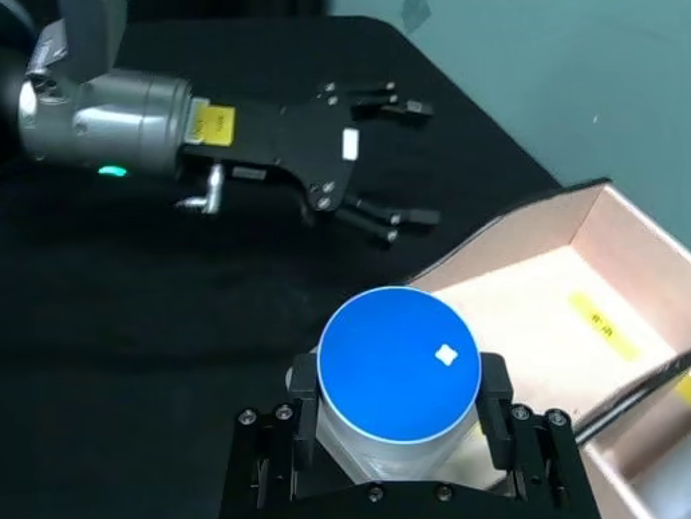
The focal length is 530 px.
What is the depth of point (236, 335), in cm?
35.8
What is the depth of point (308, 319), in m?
0.378
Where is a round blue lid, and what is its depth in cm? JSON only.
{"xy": [399, 365], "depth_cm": 15.2}
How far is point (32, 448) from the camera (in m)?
0.285
